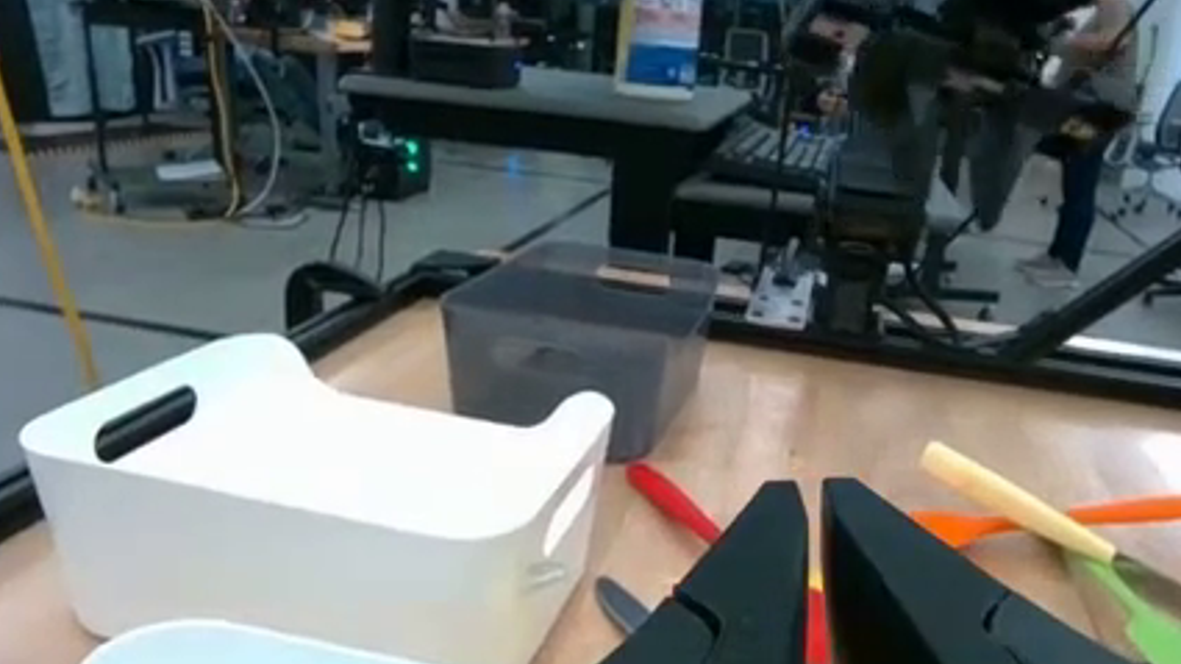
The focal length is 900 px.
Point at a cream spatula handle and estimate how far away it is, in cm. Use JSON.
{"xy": [946, 465], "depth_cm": 48.9}
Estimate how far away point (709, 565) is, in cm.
8.1
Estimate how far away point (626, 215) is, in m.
1.122
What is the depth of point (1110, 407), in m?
0.699
